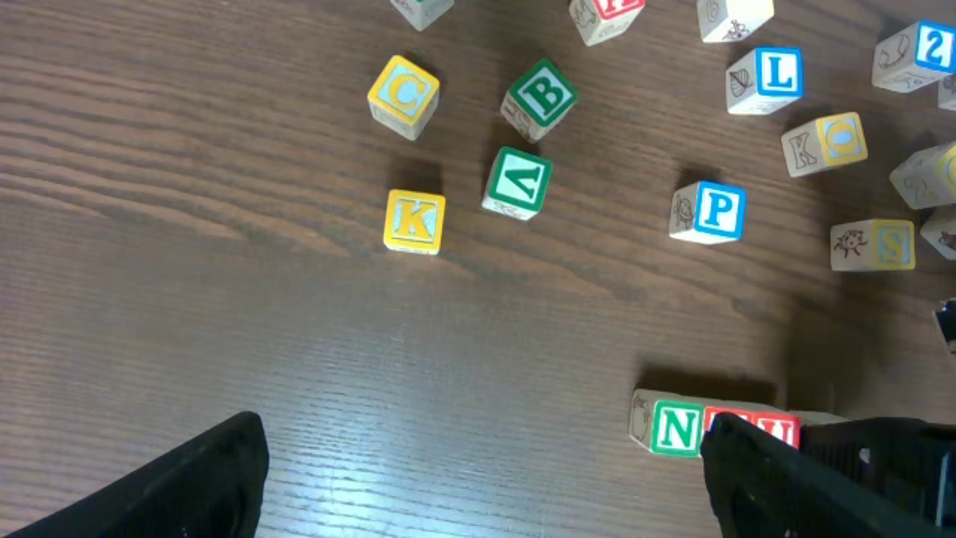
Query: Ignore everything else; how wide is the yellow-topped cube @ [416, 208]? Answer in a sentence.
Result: The yellow-topped cube @ [416, 208] measures 3.1 cm across.
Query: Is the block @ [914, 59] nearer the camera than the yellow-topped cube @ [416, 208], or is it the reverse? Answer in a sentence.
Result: Of the block @ [914, 59] and the yellow-topped cube @ [416, 208], the shallower in depth is the yellow-topped cube.
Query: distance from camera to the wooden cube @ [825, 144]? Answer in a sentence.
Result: The depth at the wooden cube @ [825, 144] is 28.9 cm.
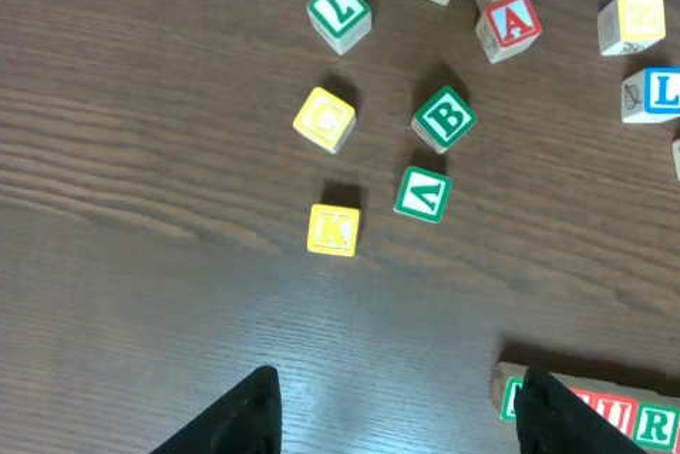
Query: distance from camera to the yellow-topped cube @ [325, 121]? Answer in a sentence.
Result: The depth at the yellow-topped cube @ [325, 121] is 29.1 cm.
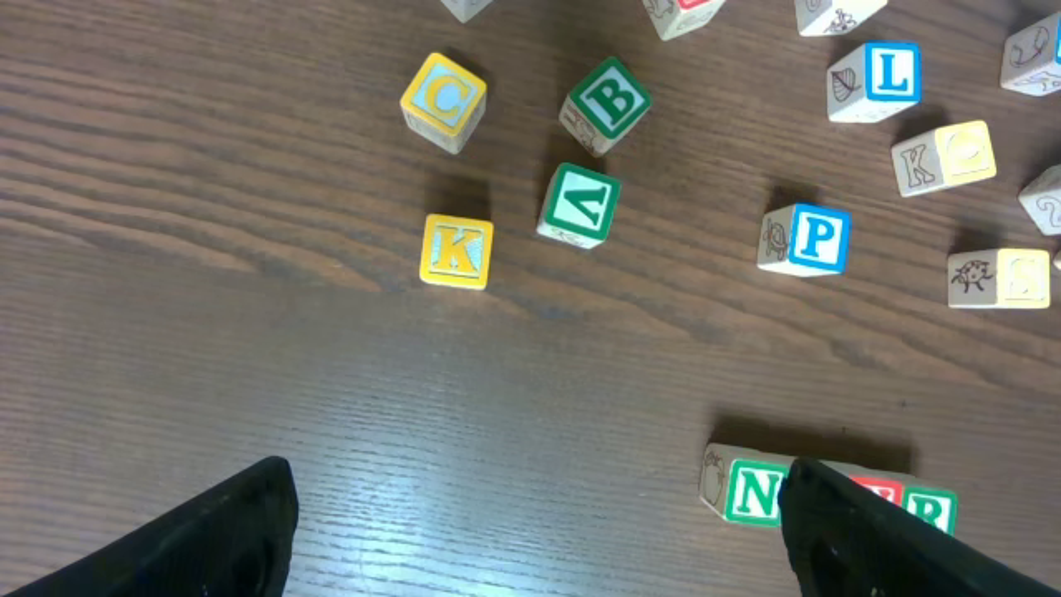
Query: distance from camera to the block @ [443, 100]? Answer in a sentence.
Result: The depth at the block @ [443, 100] is 24.2 cm.
